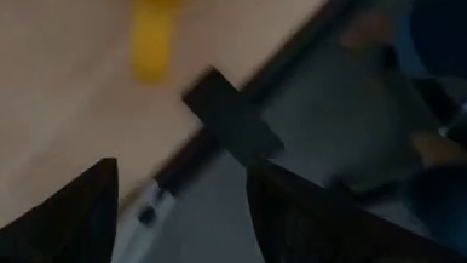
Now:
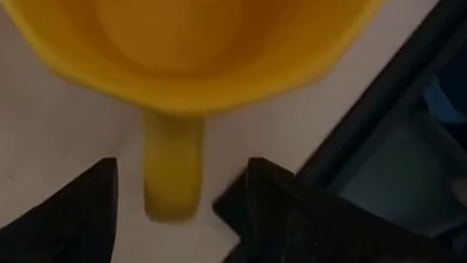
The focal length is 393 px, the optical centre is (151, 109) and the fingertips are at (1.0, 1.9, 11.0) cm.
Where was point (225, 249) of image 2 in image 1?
[189, 126]
